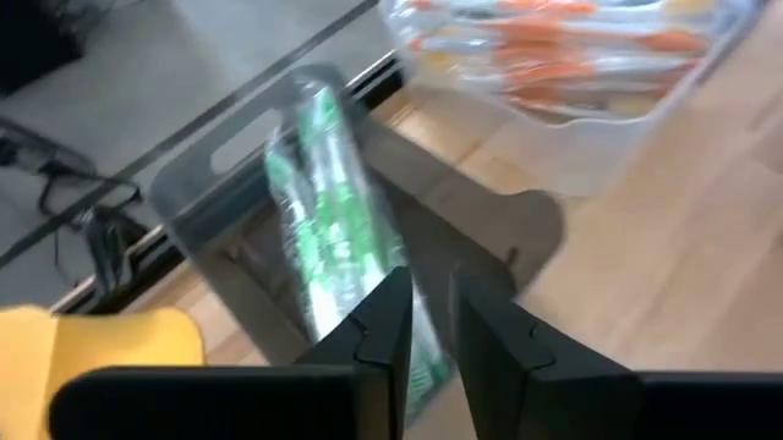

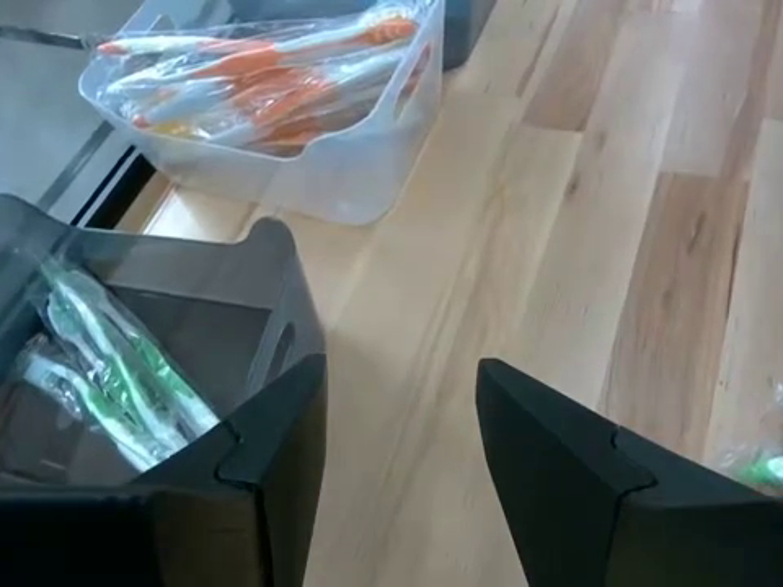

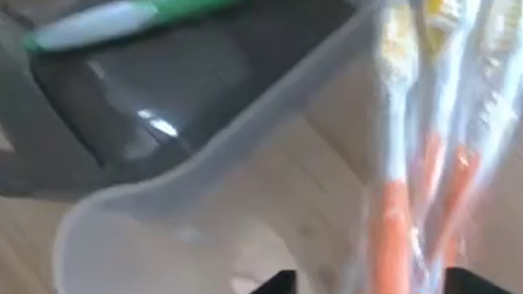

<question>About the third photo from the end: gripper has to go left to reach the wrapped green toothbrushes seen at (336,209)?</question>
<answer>Yes.</answer>
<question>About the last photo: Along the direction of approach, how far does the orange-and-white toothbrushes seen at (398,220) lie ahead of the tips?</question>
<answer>3.0 cm.</answer>
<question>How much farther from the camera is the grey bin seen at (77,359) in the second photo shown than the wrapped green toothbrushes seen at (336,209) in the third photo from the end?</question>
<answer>6.4 cm.</answer>
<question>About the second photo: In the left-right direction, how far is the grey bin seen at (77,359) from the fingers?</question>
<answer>16.3 cm to the left.</answer>
